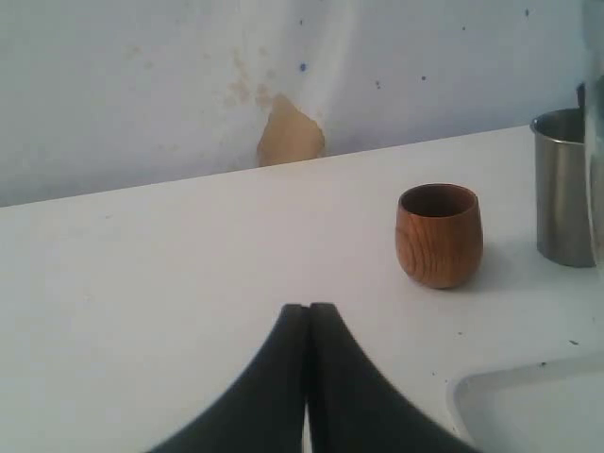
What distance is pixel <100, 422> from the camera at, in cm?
34.0 cm
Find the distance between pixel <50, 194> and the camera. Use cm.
77.1 cm
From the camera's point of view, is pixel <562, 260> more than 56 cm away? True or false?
false
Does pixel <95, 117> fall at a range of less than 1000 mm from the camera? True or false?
true
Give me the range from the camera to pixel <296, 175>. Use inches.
27.1 in
